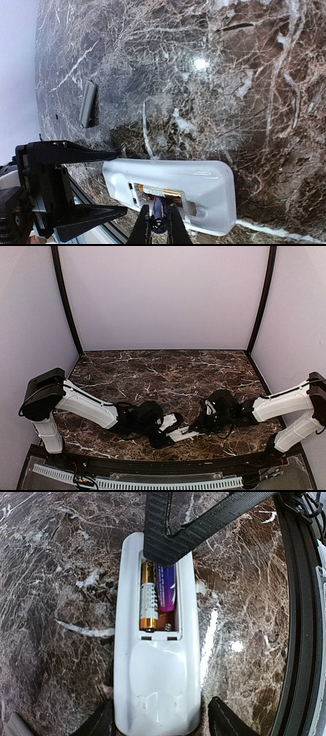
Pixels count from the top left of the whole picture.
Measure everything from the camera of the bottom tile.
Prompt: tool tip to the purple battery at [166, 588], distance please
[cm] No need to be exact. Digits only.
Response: 7

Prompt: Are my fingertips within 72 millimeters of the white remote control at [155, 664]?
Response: Yes

